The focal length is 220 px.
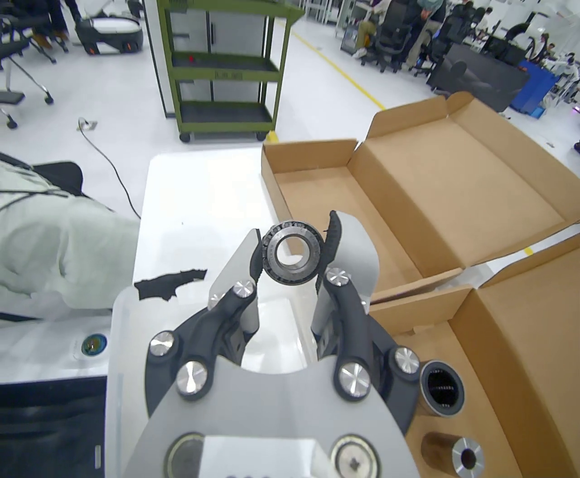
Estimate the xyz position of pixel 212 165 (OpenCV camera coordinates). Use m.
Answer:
(-0.150, -0.137, 0.453)

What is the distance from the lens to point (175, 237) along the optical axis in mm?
345

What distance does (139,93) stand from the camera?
5.829ft

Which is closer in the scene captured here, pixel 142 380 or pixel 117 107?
pixel 142 380

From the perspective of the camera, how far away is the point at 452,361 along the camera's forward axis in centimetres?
26.9

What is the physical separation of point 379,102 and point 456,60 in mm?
1266

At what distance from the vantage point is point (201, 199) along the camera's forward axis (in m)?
0.398

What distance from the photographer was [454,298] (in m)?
0.269

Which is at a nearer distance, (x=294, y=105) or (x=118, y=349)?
(x=118, y=349)

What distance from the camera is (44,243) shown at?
335 mm

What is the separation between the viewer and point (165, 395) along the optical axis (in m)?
0.060

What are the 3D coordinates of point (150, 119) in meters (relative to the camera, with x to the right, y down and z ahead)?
(-0.989, -0.827, 1.564)

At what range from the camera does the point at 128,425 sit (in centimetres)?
20.6

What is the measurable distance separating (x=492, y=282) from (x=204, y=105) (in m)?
1.793

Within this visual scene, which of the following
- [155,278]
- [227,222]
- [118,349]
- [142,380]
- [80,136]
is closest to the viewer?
[118,349]

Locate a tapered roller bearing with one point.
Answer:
(290, 261)

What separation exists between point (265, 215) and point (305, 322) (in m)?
0.192

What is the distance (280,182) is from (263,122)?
47.87 inches
